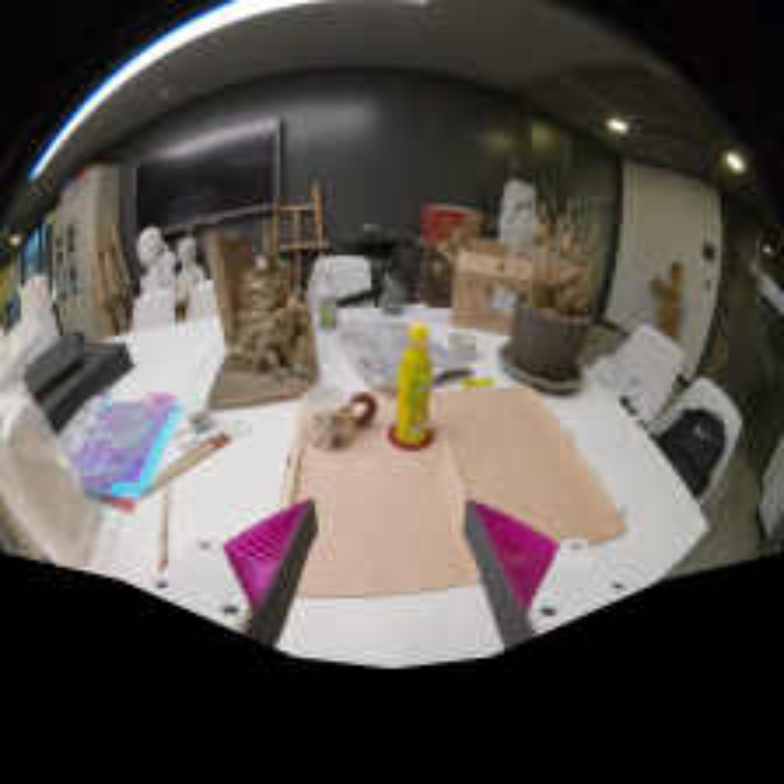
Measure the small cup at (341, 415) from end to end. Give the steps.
Actual size ≈ 10.6 cm
Opposite edges: (341, 390), (341, 446)
Size in the image = 446 − 390 = 56 px
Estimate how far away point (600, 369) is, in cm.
139.1
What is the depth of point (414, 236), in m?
2.40
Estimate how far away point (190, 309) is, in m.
1.46
